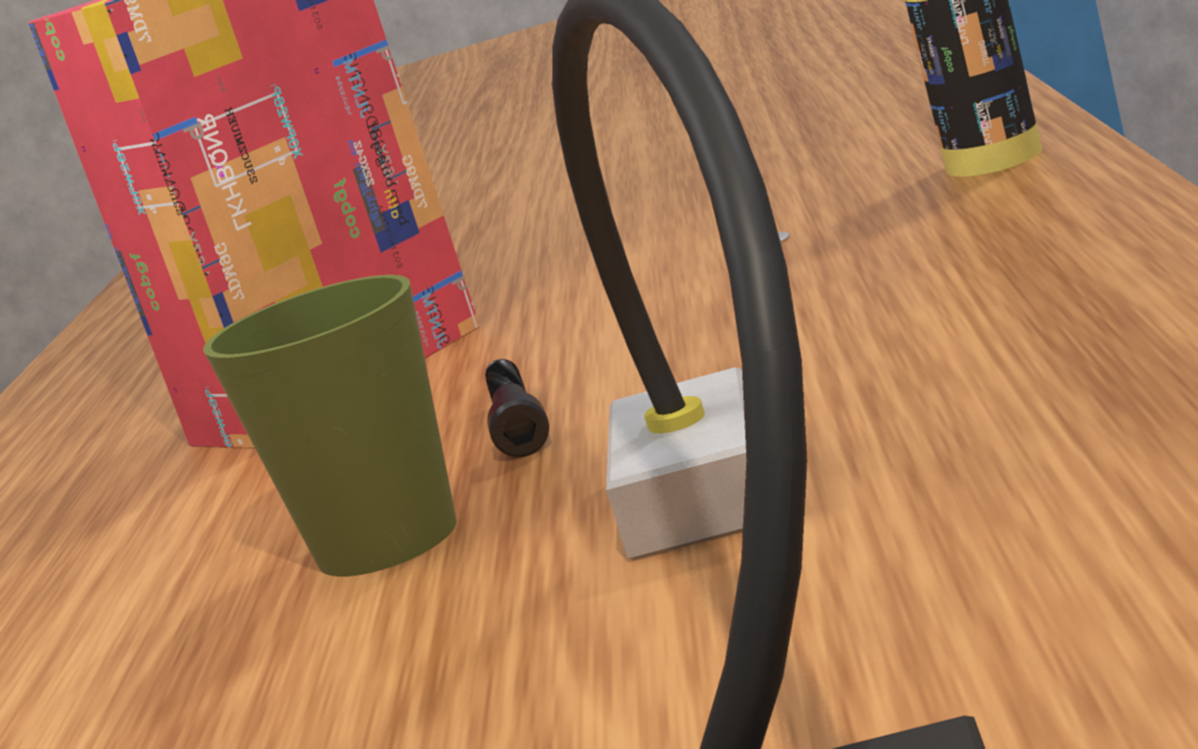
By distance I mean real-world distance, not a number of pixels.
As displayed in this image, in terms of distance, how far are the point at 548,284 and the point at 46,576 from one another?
34.0 cm

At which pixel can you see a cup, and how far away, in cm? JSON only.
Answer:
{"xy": [343, 420], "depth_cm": 67.8}

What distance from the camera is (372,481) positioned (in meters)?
0.689

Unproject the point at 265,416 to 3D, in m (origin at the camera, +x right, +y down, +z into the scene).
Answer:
(-0.121, 0.015, 0.681)

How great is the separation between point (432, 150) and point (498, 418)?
0.860m

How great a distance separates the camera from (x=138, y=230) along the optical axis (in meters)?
0.889

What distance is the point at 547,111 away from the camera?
1.612 m

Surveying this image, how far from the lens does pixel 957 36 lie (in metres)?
0.969

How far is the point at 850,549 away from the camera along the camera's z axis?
0.600 m

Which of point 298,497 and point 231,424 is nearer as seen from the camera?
point 298,497

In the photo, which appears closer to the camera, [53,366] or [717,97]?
[717,97]

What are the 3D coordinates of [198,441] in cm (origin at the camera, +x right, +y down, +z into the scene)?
(-19.8, 3.3, 93.2)

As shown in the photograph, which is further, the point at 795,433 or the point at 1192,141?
the point at 1192,141

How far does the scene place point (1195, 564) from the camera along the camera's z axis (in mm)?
525

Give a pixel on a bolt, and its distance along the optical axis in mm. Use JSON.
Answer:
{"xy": [514, 412], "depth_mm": 770}

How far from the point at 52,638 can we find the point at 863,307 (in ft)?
1.212

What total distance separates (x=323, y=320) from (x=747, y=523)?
42.7cm

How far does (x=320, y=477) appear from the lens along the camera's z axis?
0.687 m

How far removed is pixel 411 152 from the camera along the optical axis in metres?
0.962
